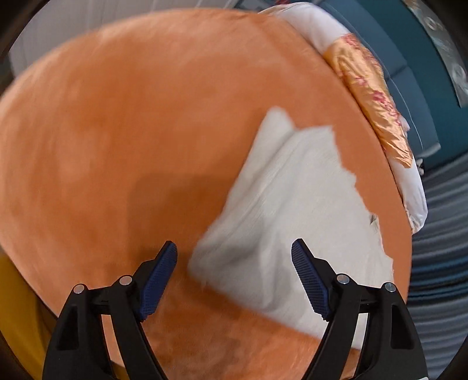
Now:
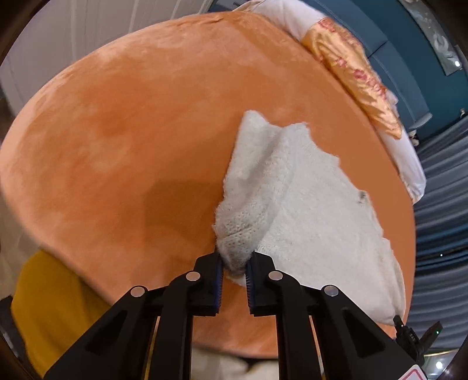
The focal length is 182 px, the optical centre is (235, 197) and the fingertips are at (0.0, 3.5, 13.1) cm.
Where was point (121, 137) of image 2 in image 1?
[102, 130]
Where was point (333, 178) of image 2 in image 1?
[348, 195]
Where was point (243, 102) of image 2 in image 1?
[257, 106]
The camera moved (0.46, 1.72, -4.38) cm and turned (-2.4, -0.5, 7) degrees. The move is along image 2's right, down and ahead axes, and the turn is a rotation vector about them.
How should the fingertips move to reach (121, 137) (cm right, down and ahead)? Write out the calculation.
Same point in image 1: (102, 130)
Lens distortion: too large to triangulate
Estimated depth ≈ 15.9 cm
Right of the camera ≈ -12.2 cm
Down from the camera ≈ -6.4 cm
From the fingertips = (right, down, depth) - fingertips = (-12.2, -6.4, 15.9) - (0.0, 3.5, 13.1) = (-12.2, -9.9, 2.8) cm
Would the fingertips close on that exact spot? no
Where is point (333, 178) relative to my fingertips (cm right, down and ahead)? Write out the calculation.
Same point in image 1: (348, 195)
Lens distortion: too large to triangulate
Estimated depth ≈ 29.8 cm
Right of the camera ≈ 18.1 cm
Down from the camera ≈ -3.6 cm
From the fingertips = (right, down, depth) - fingertips = (18.1, -3.6, 29.8) - (0.0, 3.5, 13.1) = (18.1, -7.1, 16.7) cm
Would the fingertips close on that exact spot? no
